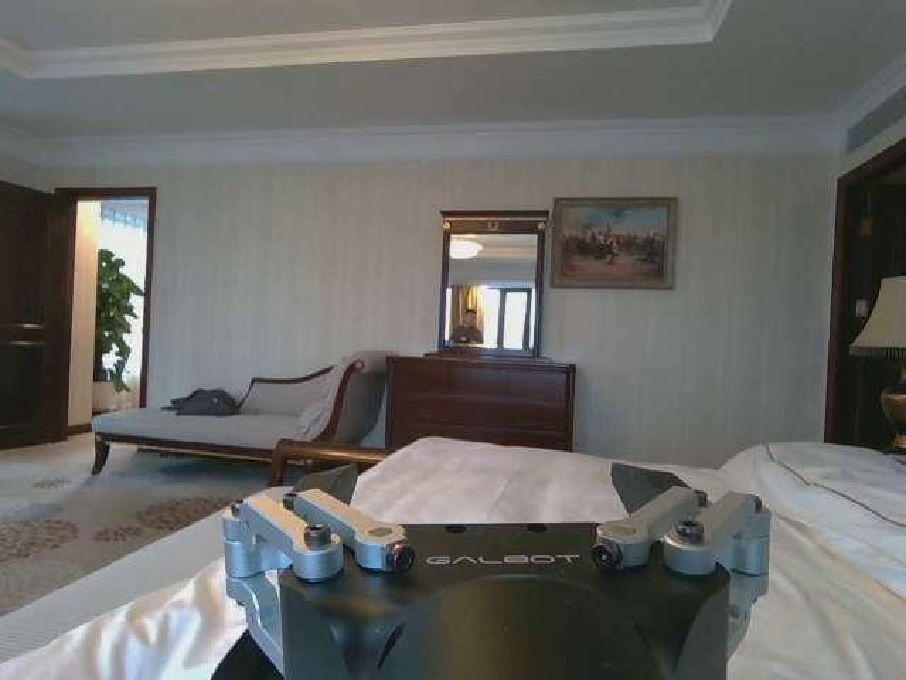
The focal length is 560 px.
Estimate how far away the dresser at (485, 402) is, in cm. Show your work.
True span ≈ 109.6 cm
Opposite edges: (388, 401), (572, 404)
Apparent span = √((572 - 388)² + (404 - 401)²) = 184 px
Depth = focal length · true span / apparent span = 560 · 109.6 / 184 = 333.6 cm
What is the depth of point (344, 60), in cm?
291.6
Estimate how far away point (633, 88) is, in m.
3.108
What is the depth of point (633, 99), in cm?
324.7
